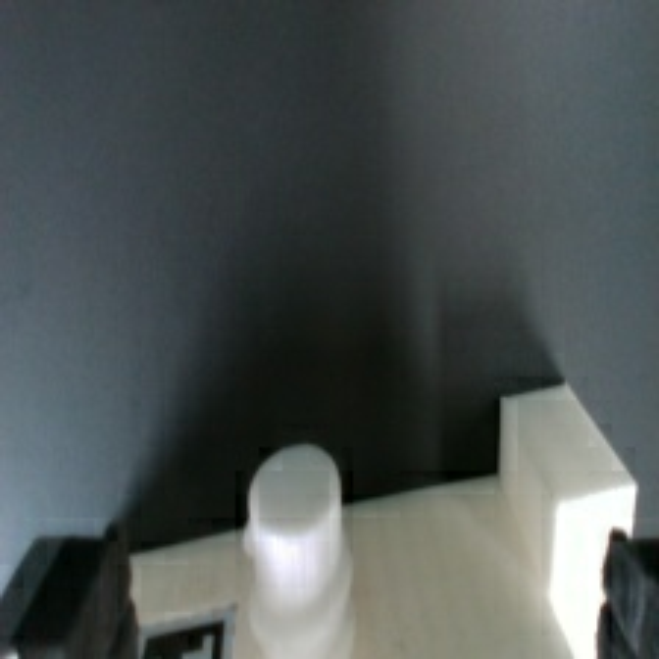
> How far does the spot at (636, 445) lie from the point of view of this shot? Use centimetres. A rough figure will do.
14
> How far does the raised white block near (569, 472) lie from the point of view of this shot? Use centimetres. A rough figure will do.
11
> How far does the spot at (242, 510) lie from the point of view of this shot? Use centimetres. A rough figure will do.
14
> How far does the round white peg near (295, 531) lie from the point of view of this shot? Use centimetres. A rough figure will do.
9
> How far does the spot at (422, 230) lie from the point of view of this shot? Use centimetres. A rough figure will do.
12
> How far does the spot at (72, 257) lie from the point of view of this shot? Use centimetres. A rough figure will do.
11
